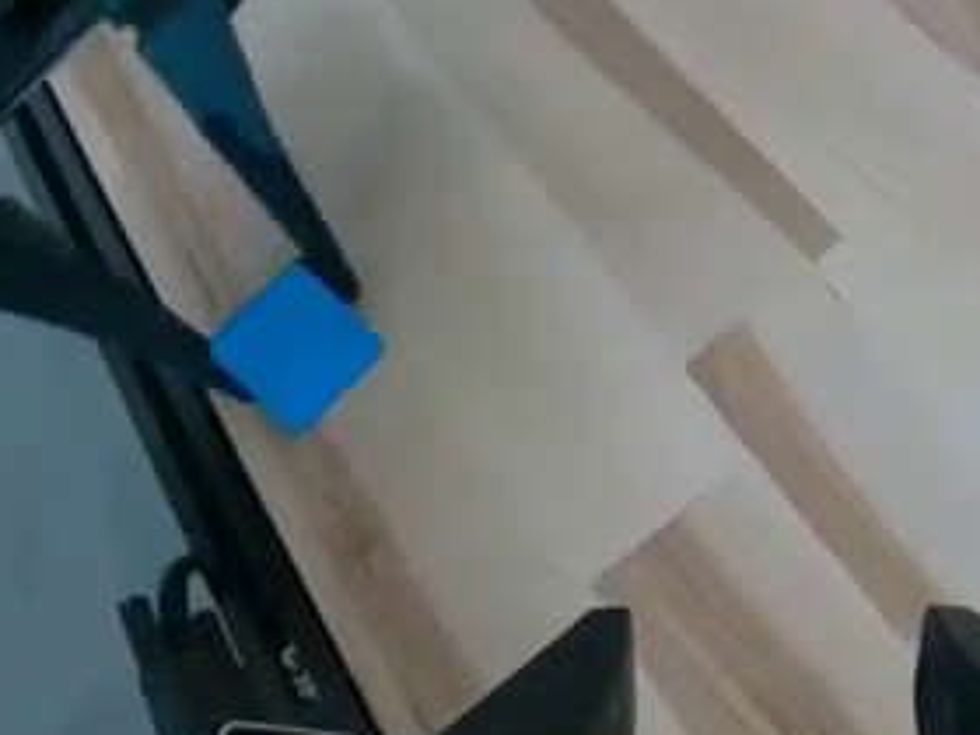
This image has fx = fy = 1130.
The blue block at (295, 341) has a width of 3.2 cm.
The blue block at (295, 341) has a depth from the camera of 28.3 cm.
